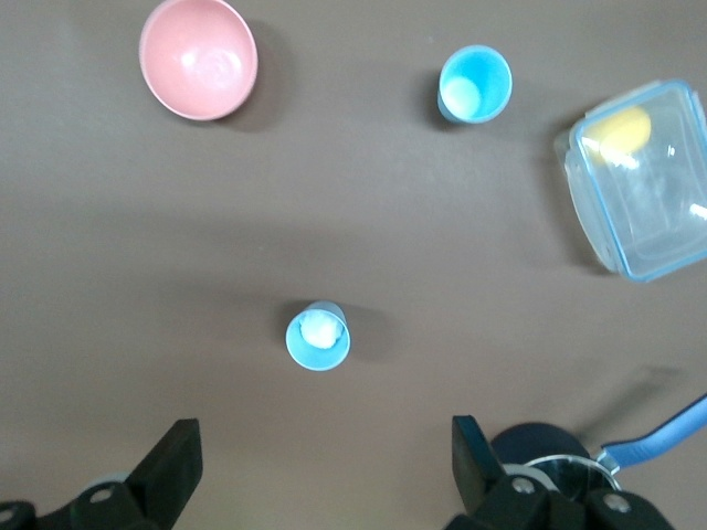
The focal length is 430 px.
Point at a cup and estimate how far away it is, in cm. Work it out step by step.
Position in the image: (317, 339)
Endpoints: (307, 307), (328, 369)
Size in the image = √((328 - 307)² + (369 - 307)²) = 65 px
Actual size ≈ 8.2 cm
Depth = focal length × actual size / size in the image = 430 × 8.2 / 65 = 54.2 cm
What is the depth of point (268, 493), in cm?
64.4
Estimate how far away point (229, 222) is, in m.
0.569
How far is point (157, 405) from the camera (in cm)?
62.2
